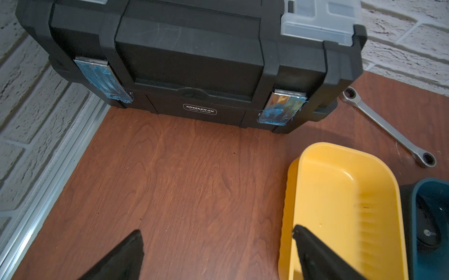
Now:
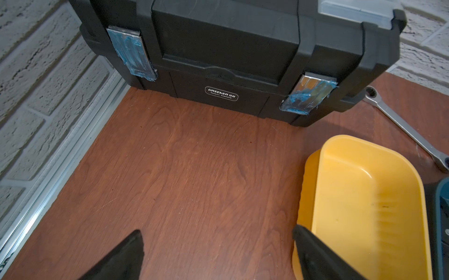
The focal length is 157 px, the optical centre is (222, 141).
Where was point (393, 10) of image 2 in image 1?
[354, 26]
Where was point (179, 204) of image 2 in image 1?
[166, 221]
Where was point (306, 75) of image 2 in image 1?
[275, 92]
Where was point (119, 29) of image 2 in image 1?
[86, 59]
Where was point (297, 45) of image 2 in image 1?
[262, 67]
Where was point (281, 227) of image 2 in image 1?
[267, 236]
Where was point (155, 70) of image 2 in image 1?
[130, 93]
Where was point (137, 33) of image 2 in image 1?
[105, 62]
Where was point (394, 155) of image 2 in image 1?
[370, 158]
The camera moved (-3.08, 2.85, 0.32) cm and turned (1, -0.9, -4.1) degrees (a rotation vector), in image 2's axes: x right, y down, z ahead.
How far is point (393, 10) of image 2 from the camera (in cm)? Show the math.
Same point in image 1: (354, 26)
Lens distortion: small, but non-square pixels can throw off triangulation
Depth by eye ≈ 17.7 cm
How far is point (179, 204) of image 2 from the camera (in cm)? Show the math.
Same point in image 1: (166, 221)
Lens distortion: small, but non-square pixels can throw off triangulation
Depth by eye ≈ 27.7 cm
